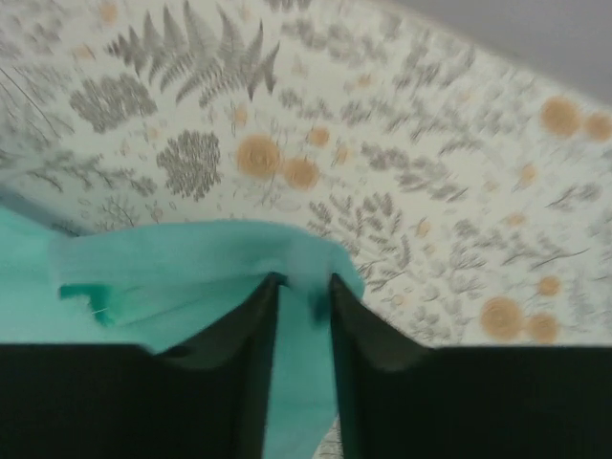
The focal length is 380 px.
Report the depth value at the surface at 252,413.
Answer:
83 millimeters
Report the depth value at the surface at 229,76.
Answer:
342 millimeters
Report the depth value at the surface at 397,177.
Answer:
342 millimeters
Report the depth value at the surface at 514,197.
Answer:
348 millimeters
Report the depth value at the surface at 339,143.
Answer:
342 millimeters
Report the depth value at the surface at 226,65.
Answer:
342 millimeters
